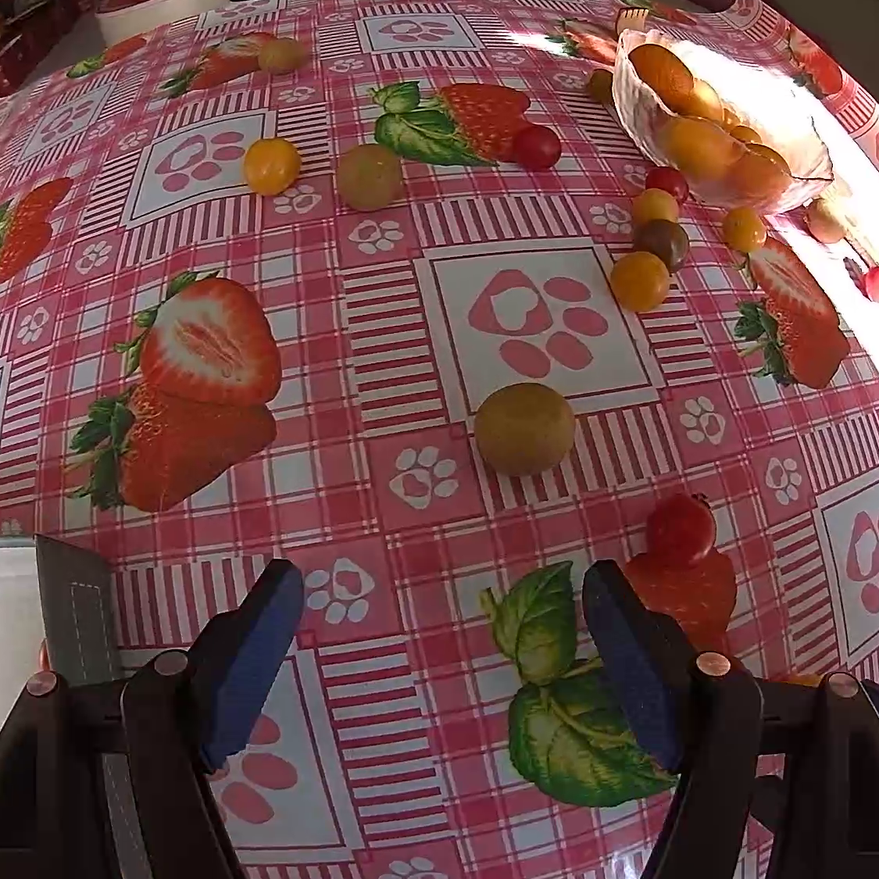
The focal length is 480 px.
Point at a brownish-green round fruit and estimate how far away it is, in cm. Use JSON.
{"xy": [526, 426], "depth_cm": 12.3}
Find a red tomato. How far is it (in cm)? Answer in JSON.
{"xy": [535, 148], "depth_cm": 17.3}
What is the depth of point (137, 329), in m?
0.150
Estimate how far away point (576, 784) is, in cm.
11.1
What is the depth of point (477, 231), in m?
0.171
